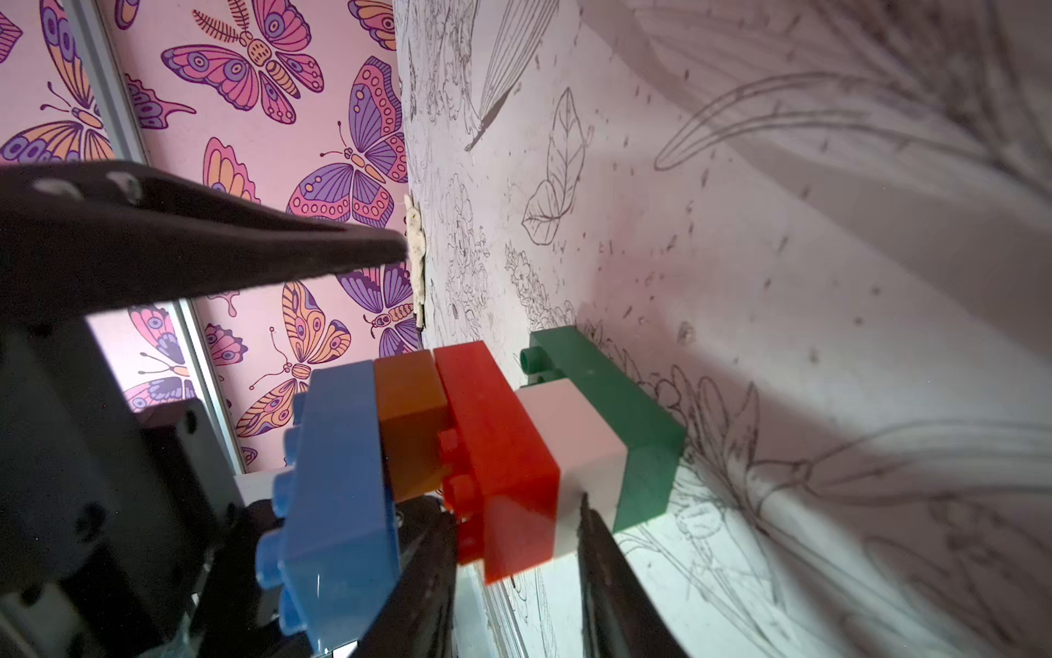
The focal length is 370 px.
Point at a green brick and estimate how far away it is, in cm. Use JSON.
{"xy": [560, 355], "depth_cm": 13.3}
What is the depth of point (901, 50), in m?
0.053
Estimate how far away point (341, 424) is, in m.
0.099
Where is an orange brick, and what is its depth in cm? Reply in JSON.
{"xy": [411, 396], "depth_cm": 11.0}
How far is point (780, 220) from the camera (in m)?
0.071
